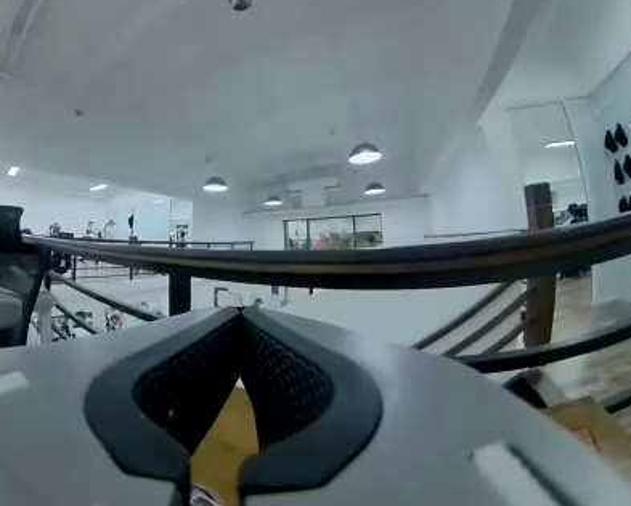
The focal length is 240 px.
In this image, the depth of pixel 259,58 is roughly 237.2 centimeters.
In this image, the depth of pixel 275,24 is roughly 193.5 centimeters.
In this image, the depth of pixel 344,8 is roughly 186.8 centimeters.
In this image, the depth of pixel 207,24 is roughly 171.4 centimeters.
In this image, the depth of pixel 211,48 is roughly 205.0 centimeters.
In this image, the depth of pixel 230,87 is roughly 274.8 centimeters.
